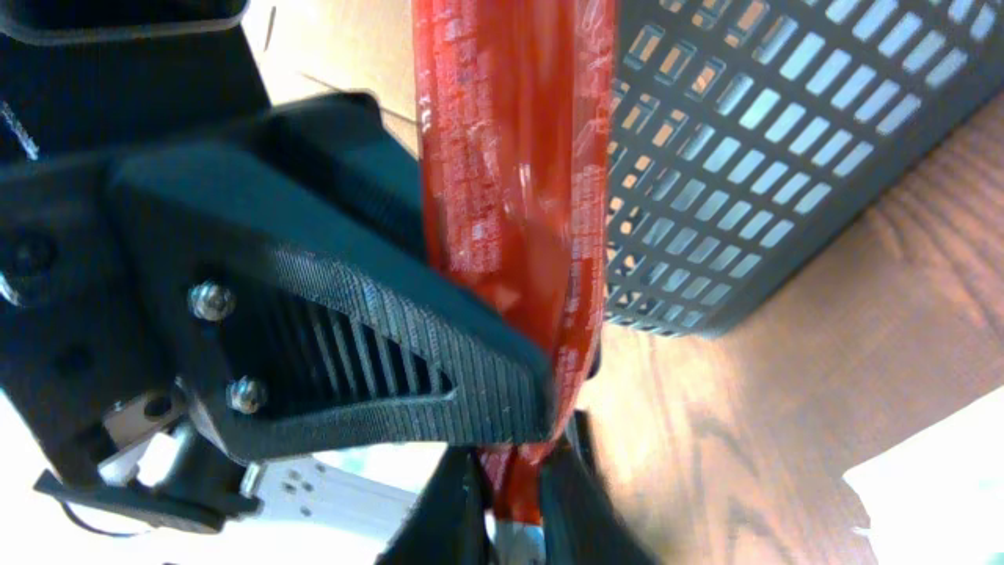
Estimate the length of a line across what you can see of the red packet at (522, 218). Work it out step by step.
Physical size ~ 2.6 cm
Endpoints: (425, 218), (603, 218)
Size in the image = 603 - 425 = 178 px
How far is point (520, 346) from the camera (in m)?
0.07
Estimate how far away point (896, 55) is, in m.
0.30
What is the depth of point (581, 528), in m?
0.06
